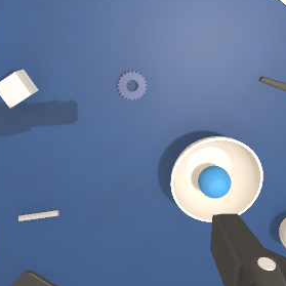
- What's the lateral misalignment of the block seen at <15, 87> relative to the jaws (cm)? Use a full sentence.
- I need to move sideways to line up with the block seen at <15, 87>, and the move is 12.4 centimetres left.
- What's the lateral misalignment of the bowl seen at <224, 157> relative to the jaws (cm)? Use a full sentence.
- I need to move sideways to line up with the bowl seen at <224, 157>, and the move is 14.0 centimetres right.
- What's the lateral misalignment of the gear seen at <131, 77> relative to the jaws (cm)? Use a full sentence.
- I need to move sideways to line up with the gear seen at <131, 77>, and the move is 1.3 centimetres right.
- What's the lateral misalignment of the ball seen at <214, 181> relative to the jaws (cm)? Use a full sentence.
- I need to move sideways to line up with the ball seen at <214, 181>, and the move is 11.8 centimetres right.
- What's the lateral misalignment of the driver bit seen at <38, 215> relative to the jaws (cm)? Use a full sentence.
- I need to move sideways to line up with the driver bit seen at <38, 215>, and the move is 12.0 centimetres left.
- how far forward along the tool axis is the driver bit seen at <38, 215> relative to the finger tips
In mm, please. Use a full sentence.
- Depth-wise, along the approach, the driver bit seen at <38, 215> lies in front of the fingers by 295 millimetres.
